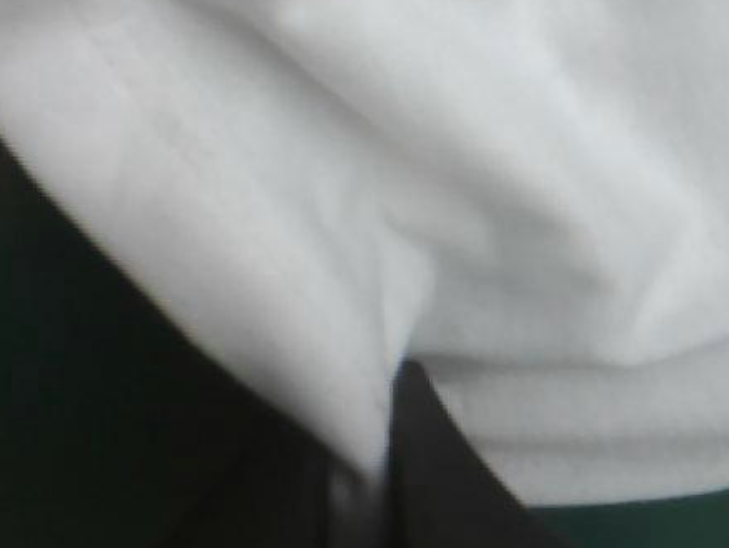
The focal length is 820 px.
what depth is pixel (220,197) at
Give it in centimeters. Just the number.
10.3
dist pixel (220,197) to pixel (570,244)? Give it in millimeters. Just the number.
47
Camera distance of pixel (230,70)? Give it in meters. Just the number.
0.101
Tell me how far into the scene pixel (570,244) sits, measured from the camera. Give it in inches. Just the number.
4.4
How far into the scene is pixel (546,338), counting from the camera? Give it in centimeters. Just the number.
11.9
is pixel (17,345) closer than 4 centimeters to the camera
Nope
